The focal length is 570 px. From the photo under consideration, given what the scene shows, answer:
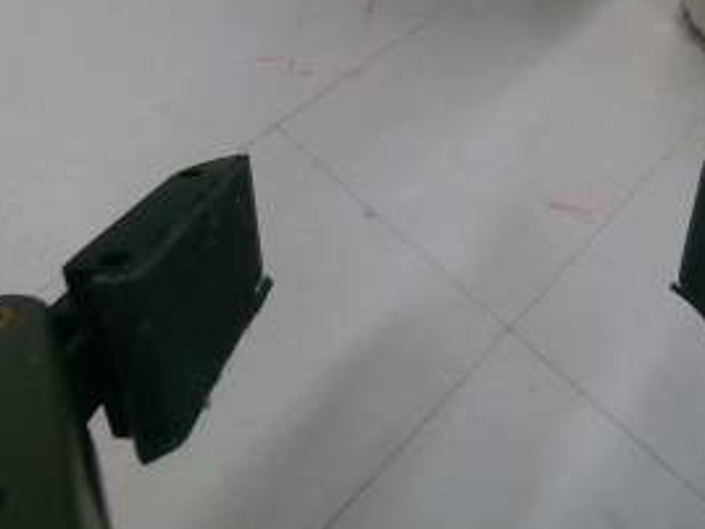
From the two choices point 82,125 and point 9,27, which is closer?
point 82,125

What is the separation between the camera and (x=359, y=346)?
14.5 centimetres

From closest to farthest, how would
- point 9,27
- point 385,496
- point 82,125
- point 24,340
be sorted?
point 24,340, point 385,496, point 82,125, point 9,27

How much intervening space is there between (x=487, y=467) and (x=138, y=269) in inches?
3.61

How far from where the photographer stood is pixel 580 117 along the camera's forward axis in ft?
0.57

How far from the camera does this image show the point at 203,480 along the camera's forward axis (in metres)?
0.13

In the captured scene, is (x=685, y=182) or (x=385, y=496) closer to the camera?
(x=385, y=496)

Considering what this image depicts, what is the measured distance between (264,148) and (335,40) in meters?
0.05

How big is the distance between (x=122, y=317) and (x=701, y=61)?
197 millimetres

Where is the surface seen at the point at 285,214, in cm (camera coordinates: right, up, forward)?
(-1.8, 1.4, 16.3)

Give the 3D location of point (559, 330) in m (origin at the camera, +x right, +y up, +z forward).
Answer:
(0.054, -0.017, 0.142)

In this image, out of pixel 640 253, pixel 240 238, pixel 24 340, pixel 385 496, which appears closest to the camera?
pixel 24 340

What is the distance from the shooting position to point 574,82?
0.587 ft

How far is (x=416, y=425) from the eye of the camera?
0.14 m

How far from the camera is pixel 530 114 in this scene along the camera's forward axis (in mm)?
174

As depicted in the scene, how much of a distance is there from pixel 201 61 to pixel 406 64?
66mm

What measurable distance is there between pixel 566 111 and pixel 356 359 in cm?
10.3

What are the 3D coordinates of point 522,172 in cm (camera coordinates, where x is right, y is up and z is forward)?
(5.1, 2.7, 16.5)

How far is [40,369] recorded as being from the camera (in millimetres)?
66

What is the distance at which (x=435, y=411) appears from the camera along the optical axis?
0.446ft

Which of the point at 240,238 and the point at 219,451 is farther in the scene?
the point at 219,451

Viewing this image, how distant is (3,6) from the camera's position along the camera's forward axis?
0.21 metres
